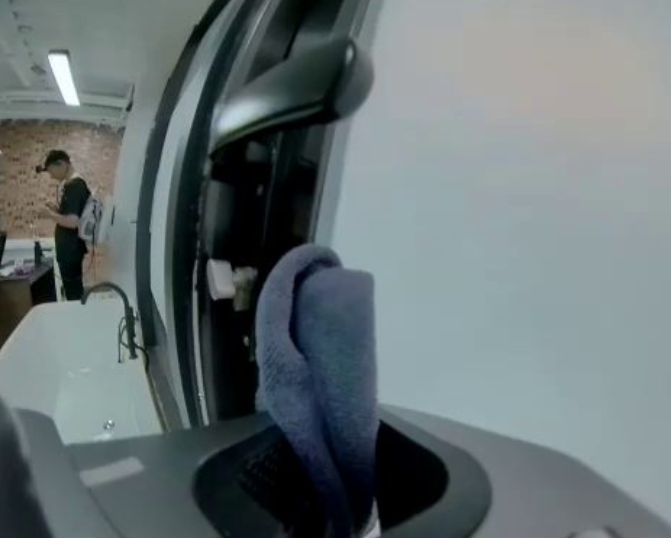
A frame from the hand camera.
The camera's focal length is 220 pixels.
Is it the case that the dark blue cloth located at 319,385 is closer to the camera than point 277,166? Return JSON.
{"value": true}

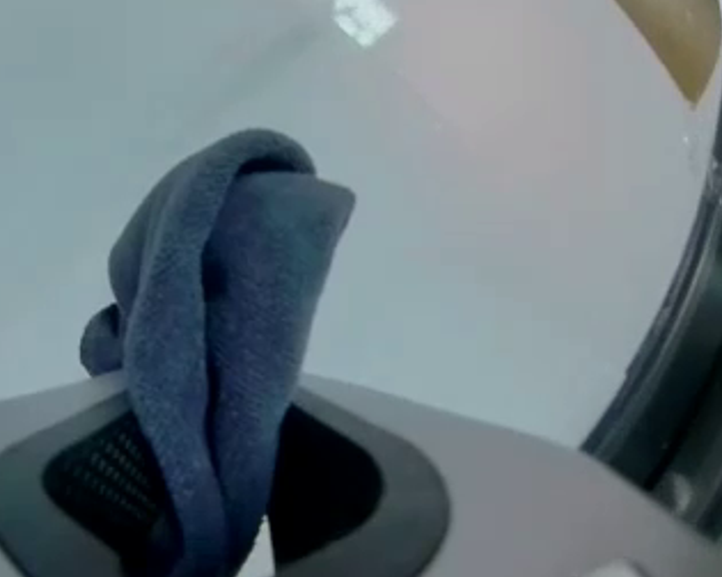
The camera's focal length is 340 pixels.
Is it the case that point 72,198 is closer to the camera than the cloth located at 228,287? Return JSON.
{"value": false}

